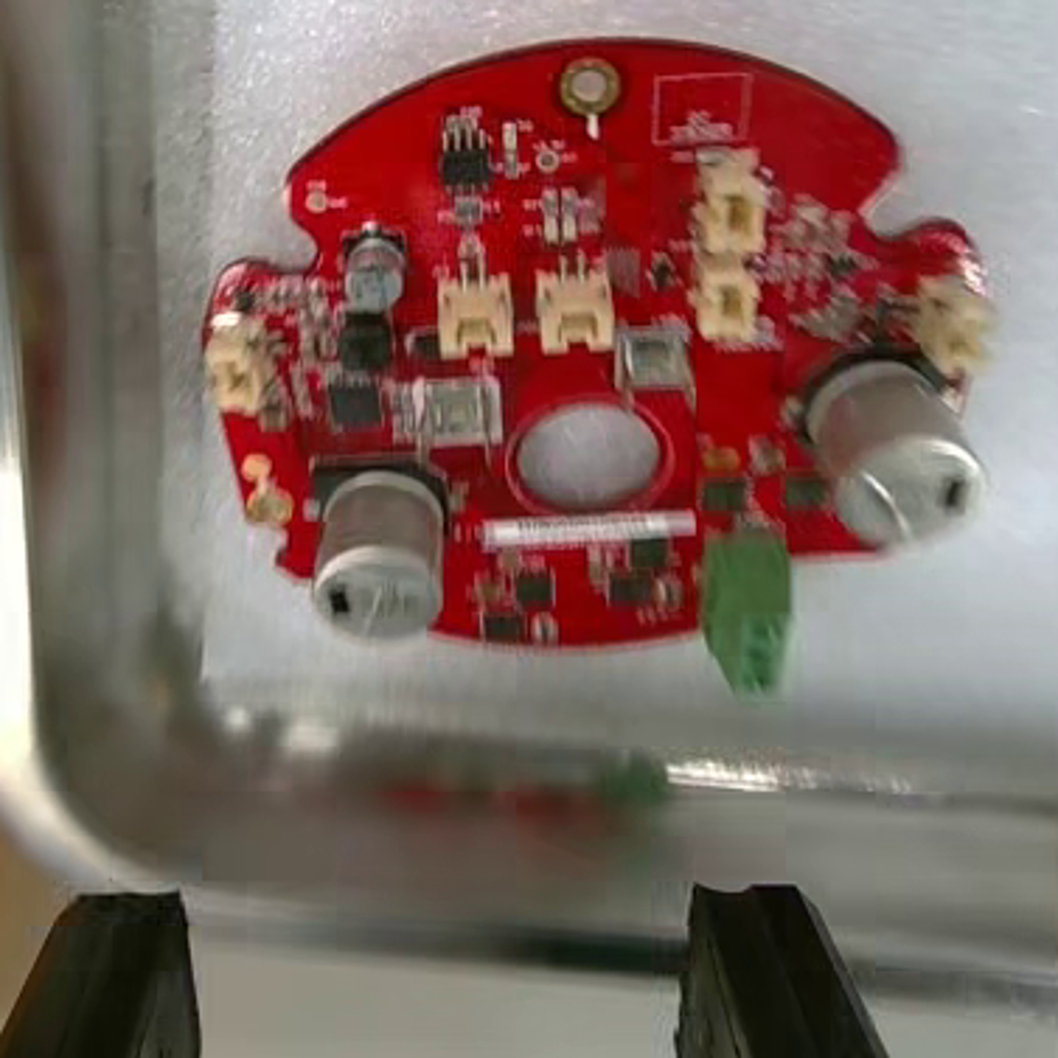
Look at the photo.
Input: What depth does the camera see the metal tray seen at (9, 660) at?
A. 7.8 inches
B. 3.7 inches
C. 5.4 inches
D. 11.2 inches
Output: C
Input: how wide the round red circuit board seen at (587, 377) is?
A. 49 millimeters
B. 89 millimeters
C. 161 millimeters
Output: B
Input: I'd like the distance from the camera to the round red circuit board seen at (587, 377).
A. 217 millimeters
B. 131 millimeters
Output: B
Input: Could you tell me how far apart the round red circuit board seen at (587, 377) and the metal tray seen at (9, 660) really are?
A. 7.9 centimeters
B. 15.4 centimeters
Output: A
